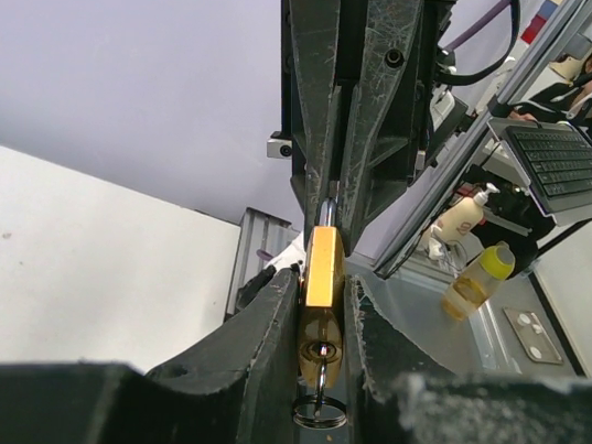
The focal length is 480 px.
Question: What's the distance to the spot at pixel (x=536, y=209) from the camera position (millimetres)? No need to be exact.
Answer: 1449

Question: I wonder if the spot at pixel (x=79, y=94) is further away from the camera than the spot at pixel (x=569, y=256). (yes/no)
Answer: no

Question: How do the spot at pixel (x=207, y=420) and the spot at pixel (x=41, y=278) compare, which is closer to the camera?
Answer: spot at pixel (x=207, y=420)

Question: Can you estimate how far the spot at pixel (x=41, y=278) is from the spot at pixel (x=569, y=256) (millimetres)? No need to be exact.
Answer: 2774

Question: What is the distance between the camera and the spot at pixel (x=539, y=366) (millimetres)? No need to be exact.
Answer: 2248

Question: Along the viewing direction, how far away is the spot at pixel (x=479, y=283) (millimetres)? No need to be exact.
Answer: 923

